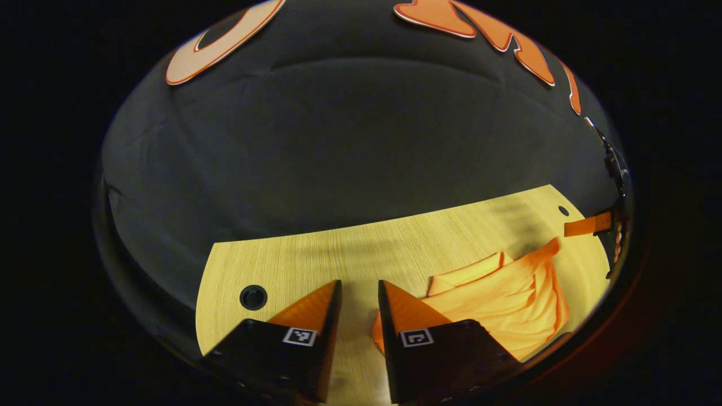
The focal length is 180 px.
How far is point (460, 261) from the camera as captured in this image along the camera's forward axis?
0.26 m

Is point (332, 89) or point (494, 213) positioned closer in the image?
point (332, 89)

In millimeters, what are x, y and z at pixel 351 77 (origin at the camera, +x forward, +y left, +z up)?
(168, 12, 179)

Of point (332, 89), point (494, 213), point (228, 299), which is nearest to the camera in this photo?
point (332, 89)

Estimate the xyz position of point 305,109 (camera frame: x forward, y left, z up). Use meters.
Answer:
(0.191, 0.071, 0.139)

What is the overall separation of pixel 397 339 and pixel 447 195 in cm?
33.1

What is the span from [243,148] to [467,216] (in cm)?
44.6

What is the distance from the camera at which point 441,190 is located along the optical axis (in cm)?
32.3

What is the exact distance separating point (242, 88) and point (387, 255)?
365 mm

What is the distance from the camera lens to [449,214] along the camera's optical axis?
356 mm

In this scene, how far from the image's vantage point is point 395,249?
11.71 inches

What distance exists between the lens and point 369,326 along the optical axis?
0.19 metres

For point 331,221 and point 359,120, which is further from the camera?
point 331,221

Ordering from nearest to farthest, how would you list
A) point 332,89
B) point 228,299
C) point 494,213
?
point 332,89
point 228,299
point 494,213

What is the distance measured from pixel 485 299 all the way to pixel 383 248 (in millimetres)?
202

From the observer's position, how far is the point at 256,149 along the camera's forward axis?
0.22 m

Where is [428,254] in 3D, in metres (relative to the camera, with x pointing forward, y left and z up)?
(0.282, -0.116, -0.094)

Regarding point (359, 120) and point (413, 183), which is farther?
point (413, 183)

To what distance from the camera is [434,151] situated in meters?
0.26

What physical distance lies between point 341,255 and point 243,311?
209mm

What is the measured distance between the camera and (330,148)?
0.24 m

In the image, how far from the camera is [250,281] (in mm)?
246

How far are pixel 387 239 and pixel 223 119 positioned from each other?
1.155 feet
